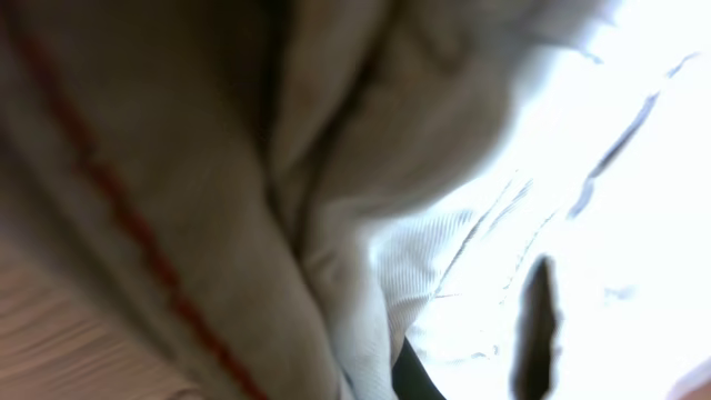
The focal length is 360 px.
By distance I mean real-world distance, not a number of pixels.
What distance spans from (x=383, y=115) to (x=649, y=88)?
0.124 meters

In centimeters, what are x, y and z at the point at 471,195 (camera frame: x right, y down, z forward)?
(5.3, -0.3, 16.8)

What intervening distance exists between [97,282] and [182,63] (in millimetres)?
103

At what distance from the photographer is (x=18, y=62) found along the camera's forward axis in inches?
4.59

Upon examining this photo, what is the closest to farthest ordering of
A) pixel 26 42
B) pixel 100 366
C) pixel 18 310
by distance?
pixel 26 42 → pixel 18 310 → pixel 100 366

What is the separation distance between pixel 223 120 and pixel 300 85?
0.110ft

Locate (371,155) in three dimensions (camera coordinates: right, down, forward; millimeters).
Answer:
(6, -19, 149)

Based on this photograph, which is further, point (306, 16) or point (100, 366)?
point (100, 366)

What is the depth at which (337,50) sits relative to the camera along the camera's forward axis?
13.2 cm

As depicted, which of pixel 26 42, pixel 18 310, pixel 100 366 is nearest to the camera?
pixel 26 42

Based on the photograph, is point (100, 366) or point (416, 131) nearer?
point (416, 131)

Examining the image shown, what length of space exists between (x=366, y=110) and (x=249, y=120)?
0.153ft

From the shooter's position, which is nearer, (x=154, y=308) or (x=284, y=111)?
(x=284, y=111)

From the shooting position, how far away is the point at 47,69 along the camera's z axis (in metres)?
0.119

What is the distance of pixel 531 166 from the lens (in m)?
0.172

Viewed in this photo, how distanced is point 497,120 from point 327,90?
0.243ft

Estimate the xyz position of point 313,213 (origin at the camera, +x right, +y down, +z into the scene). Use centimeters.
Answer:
(-1.9, 0.5, 15.4)

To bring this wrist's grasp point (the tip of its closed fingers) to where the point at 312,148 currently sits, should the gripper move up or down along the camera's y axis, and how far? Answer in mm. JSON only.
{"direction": "up", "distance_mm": 55}

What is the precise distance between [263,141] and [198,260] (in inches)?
2.37

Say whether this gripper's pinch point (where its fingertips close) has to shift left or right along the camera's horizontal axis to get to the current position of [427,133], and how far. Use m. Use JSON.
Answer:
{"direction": "right", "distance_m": 0.030}

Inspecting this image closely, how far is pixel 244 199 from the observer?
5.90 inches

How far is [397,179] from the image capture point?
15.5 cm

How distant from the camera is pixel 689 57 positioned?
0.157 m

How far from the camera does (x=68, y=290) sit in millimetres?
156

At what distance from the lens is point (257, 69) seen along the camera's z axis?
0.443ft

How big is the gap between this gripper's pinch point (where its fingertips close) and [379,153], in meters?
0.077

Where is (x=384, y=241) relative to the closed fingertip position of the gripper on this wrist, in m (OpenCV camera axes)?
(0.013, -0.015, 0.069)
